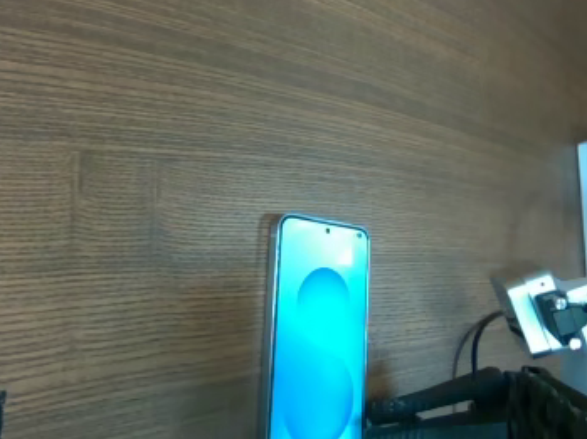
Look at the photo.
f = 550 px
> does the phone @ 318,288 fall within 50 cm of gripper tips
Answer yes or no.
Yes.
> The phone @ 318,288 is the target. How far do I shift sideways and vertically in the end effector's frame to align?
2.9 cm right, 9.6 cm down.
